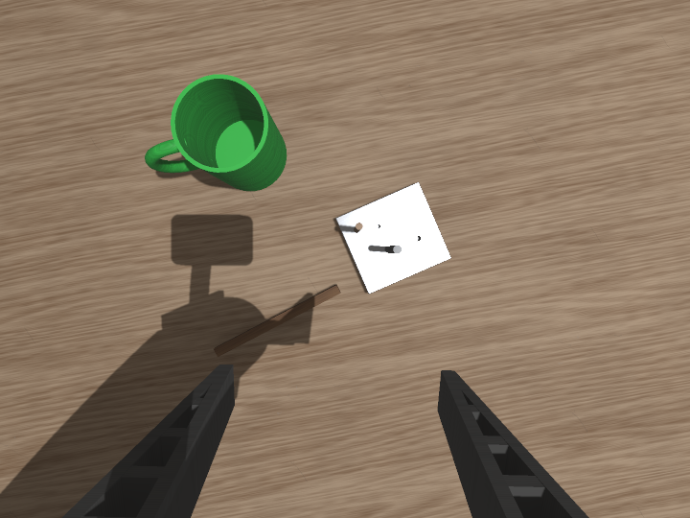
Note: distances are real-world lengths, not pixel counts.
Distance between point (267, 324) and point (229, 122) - 18 centimetres
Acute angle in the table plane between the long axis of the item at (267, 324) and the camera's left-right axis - 27°
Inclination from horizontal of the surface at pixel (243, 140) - 0°
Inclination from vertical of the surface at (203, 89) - 0°
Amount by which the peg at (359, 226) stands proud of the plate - 6 centimetres
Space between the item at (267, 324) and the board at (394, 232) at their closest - 2 centimetres
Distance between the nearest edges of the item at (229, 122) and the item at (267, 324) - 11 centimetres
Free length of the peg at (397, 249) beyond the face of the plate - 7 centimetres
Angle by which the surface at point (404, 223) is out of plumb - 90°
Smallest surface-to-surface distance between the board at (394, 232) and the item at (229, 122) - 6 centimetres
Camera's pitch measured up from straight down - 1°
